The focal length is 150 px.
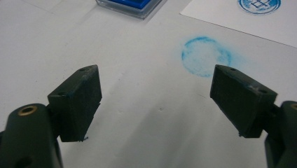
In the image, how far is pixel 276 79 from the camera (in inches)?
4.93

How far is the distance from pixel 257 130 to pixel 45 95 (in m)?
0.18

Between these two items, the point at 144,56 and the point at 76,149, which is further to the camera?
the point at 144,56

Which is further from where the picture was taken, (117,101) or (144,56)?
(144,56)

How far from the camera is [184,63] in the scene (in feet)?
0.49

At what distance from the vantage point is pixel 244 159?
0.10 m

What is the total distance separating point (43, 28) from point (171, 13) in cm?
18.5

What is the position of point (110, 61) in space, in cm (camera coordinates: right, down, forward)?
(-4.2, -2.5, 16.7)

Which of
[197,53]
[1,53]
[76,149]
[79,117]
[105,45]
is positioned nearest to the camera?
[79,117]

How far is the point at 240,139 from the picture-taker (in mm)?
109

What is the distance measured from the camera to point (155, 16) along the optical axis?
19.0 centimetres

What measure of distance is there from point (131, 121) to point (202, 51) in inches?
3.82

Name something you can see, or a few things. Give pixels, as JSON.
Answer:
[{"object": "pale smudged blue ring", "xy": [204, 57]}]

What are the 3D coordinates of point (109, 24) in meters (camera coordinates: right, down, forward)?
(-0.051, -0.079, 0.199)

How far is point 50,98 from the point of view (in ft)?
0.22

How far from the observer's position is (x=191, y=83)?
13.7 centimetres

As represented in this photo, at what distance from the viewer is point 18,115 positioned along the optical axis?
6.4 cm

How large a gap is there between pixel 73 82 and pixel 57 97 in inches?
0.52
